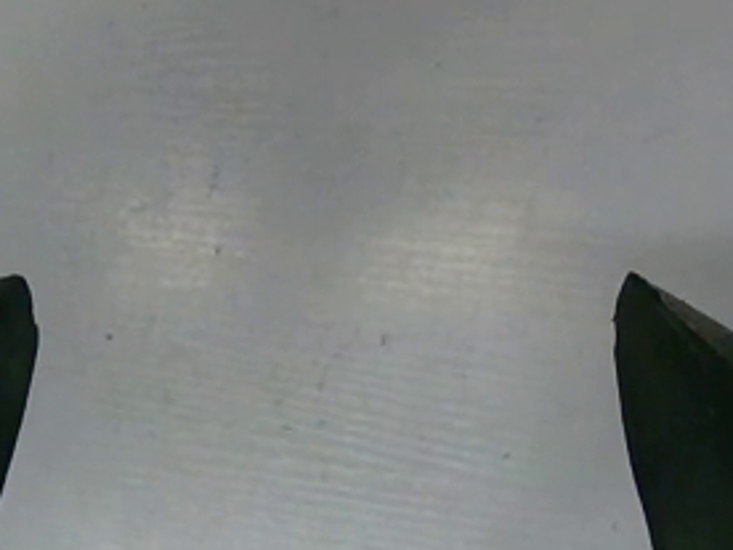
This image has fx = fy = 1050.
How much further from the lens than the point at [630, 9] is the point at [142, 35]?
=> approximately 2.1 inches
What is the depth value of the point at [426, 352]?
=> approximately 11.2 inches
In terms of distance from the camera, does the point at [3, 421] exceed the point at [22, 251]? Return a boolean.
=> false
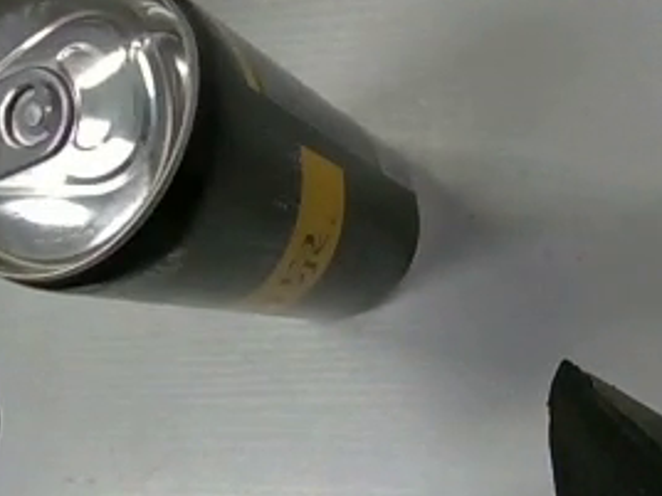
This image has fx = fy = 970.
What is the depth value of the point at [416, 129]?
=> approximately 11.2 inches
In terms of distance from the camera, does the point at [174, 188] exceed the point at [519, 366]? Return a boolean.
=> false
